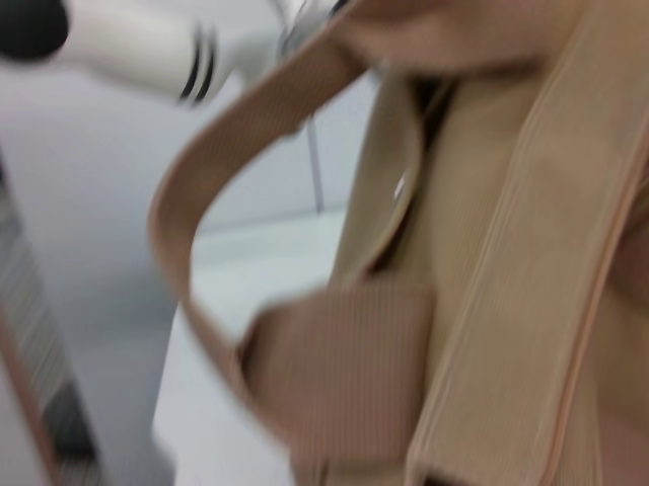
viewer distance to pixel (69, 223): 32.6 inches
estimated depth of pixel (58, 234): 32.8 inches
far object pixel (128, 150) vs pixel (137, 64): pixel (128, 150)
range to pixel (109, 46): 17.4 inches
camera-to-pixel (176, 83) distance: 18.2 inches
